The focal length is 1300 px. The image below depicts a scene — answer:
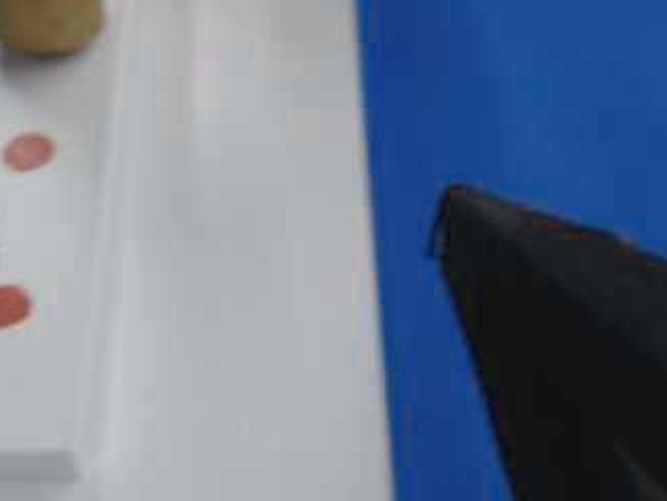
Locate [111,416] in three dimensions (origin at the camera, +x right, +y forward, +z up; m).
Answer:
(-0.065, 0.384, -0.049)

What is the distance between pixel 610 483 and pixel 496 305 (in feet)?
0.073

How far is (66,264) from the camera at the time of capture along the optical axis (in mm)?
396

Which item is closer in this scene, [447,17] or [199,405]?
[199,405]

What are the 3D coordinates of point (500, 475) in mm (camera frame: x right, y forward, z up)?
(46, 377, -63)

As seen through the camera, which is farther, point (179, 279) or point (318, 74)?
point (318, 74)

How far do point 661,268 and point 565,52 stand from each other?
0.365 meters

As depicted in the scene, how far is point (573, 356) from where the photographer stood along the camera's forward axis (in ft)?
0.397

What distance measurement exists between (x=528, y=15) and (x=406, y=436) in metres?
0.187

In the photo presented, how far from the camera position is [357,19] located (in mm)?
493

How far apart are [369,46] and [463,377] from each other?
0.146 m

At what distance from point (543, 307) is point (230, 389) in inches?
10.61

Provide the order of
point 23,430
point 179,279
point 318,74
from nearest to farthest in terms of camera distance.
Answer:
point 23,430, point 179,279, point 318,74

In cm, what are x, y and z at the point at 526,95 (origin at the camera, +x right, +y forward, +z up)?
(6.8, 46.8, 5.5)

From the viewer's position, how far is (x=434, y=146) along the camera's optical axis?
1.487ft

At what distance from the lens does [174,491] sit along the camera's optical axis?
0.370m

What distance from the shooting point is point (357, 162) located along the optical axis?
444 mm

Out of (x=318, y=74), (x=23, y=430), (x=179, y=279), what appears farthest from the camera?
(x=318, y=74)

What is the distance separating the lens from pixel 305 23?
488 millimetres

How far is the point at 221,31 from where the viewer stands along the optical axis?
486mm

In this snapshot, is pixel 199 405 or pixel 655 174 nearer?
pixel 199 405

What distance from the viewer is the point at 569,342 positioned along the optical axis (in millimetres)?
121

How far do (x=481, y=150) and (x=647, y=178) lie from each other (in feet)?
0.179
